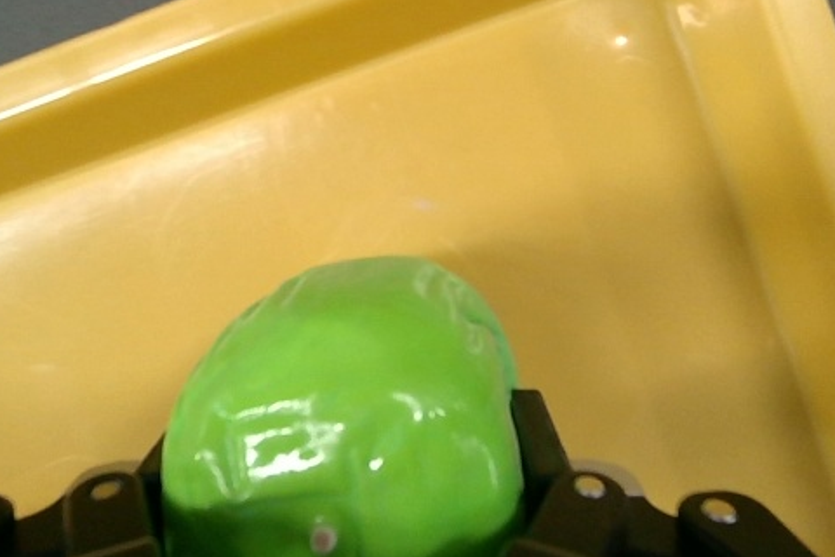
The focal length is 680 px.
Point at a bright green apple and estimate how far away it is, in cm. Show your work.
Pixel: (341, 441)
Edge pixels: (166, 431), (515, 431)
Span in pixels = 515 − 166 = 349 px
True span ≈ 5.9 cm
Distance from the camera = focal length × true span / span in pixels = 680 × 5.9 / 349 = 11.5 cm
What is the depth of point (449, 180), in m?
0.184
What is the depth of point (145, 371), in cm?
18.7
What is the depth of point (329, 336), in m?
0.113
